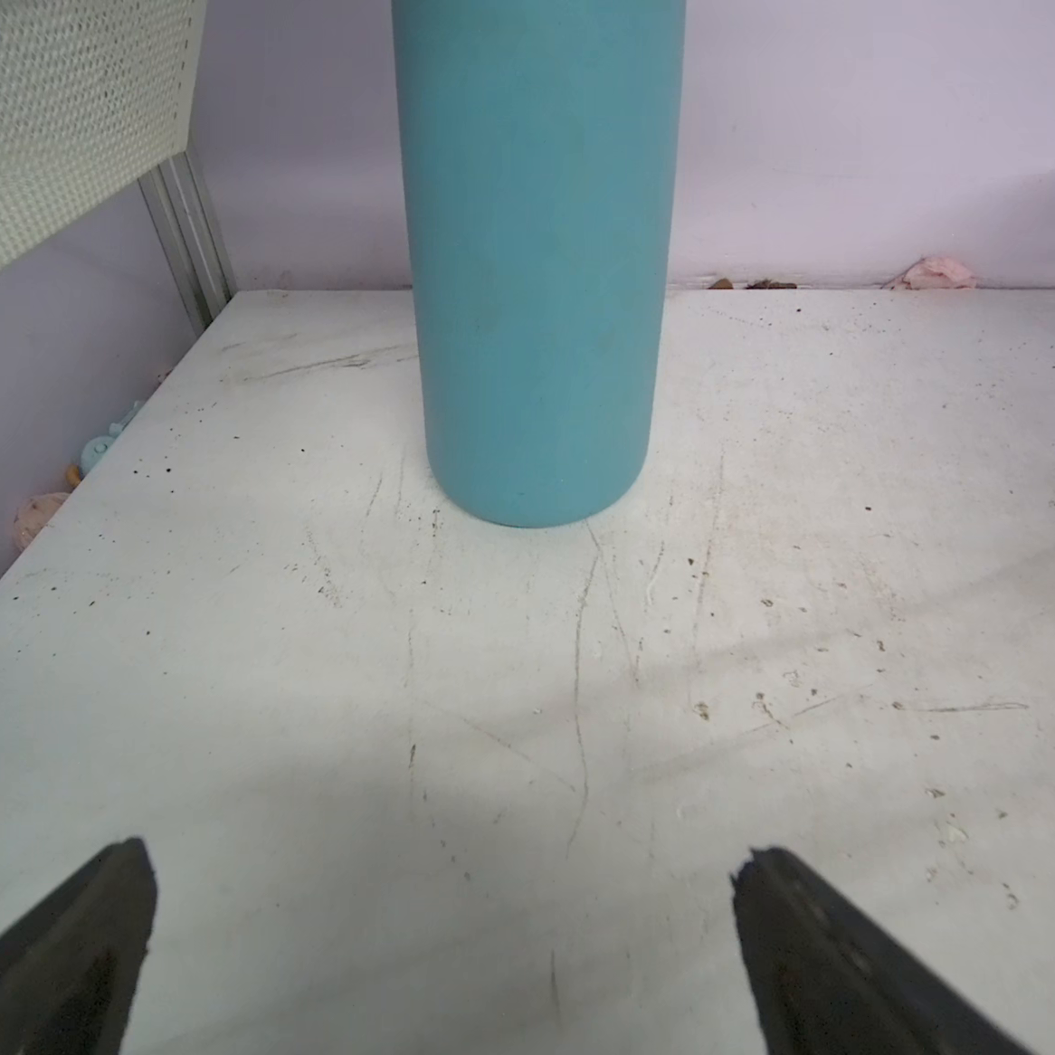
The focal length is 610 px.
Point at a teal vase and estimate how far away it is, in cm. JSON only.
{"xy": [537, 88], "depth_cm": 15.8}
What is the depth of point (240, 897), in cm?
18.1
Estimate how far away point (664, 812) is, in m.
0.186
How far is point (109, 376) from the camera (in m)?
0.376
